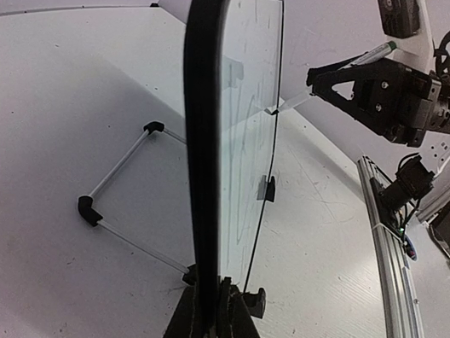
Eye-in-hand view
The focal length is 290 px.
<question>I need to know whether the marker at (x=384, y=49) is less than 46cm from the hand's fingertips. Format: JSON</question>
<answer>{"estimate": true}</answer>
